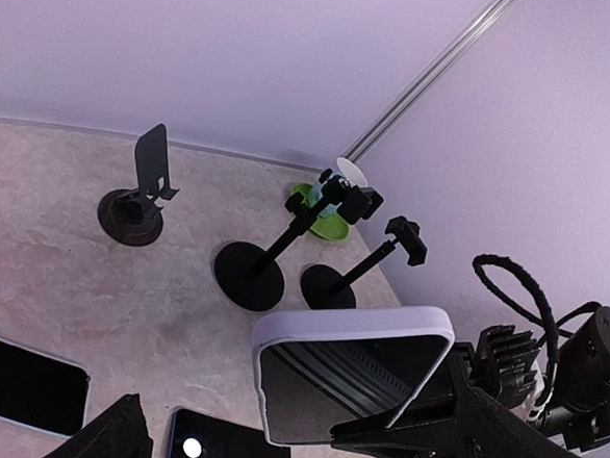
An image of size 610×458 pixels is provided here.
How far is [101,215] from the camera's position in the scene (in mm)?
424

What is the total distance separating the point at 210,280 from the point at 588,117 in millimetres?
756

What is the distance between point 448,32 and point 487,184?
35.4 centimetres

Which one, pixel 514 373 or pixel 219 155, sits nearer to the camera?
pixel 514 373

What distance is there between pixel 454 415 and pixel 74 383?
32.2 centimetres

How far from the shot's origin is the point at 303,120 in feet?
2.50

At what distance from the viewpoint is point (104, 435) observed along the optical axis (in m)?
0.07

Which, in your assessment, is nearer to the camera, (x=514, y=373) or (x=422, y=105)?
(x=514, y=373)

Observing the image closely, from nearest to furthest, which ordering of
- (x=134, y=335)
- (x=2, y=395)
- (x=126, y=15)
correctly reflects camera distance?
(x=2, y=395) → (x=134, y=335) → (x=126, y=15)

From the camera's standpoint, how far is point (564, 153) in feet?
1.96

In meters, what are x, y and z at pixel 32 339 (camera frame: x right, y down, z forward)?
(-0.268, 0.108, 0.281)

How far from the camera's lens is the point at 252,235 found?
1.965 feet

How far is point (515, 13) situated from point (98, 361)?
995 millimetres

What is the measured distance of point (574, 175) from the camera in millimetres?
585

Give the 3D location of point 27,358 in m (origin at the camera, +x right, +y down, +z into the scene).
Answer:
(-0.257, 0.120, 0.258)

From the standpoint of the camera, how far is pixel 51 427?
23.7 cm

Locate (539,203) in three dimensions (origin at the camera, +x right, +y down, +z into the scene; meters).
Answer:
(0.472, -0.053, 0.636)

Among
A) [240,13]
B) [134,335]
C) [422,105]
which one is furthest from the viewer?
[422,105]

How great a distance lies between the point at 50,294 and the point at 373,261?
1.467 feet

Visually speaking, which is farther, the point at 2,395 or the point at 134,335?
the point at 134,335

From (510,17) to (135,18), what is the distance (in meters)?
0.77

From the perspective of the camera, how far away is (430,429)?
188 mm

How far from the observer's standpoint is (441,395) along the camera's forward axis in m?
0.21
